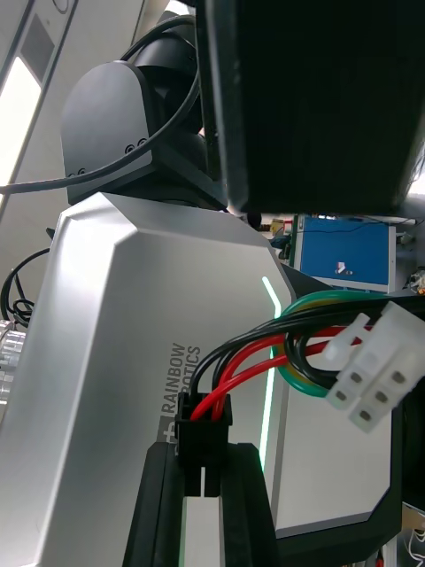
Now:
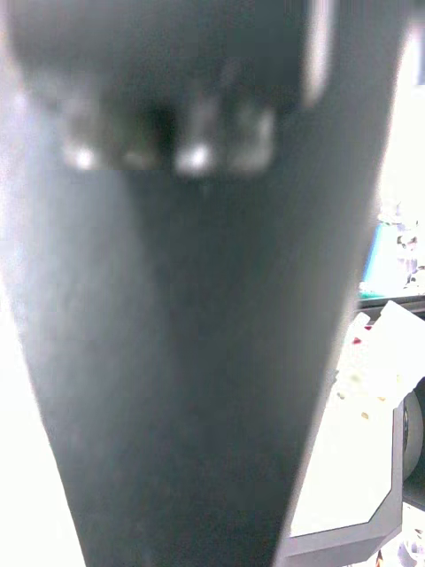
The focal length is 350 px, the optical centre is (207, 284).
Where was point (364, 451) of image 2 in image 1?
[363, 450]
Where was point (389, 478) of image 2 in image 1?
[388, 477]
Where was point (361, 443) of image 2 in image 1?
[360, 442]
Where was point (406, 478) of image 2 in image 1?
[406, 476]
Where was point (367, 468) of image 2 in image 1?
[366, 467]
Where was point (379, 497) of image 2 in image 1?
[378, 496]
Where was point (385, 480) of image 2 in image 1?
[384, 479]
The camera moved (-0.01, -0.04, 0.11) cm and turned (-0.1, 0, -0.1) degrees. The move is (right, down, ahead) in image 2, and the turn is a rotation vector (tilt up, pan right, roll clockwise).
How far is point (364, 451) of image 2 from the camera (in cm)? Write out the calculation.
In image 1: (363, 450)
Lens distortion: small
Corrected for the turn = (363, 450) rotated by (0.1, 0, 0.1) degrees = (363, 450)
Shift in x = 363 - 364 = -1 px, too small to triangulate
Estimated depth: about 23.2 cm
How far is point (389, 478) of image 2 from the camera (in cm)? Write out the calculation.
In image 1: (388, 477)
Lens distortion: small
Corrected for the turn = (388, 477) rotated by (0.1, 0, 0.1) degrees = (387, 477)
Shift in x = 387 - 389 = -2 px, too small to triangulate
Estimated depth: about 23.5 cm
